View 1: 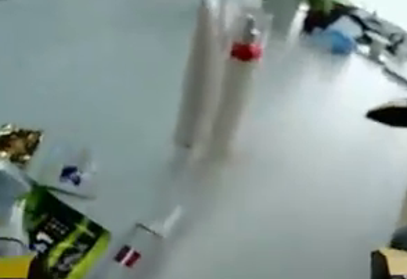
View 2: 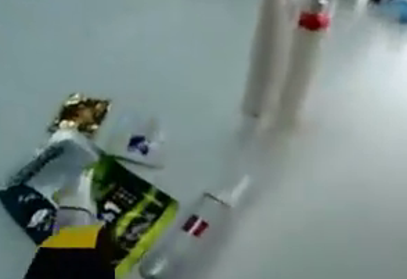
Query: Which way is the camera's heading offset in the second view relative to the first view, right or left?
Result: left
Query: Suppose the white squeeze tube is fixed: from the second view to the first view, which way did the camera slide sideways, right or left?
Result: right
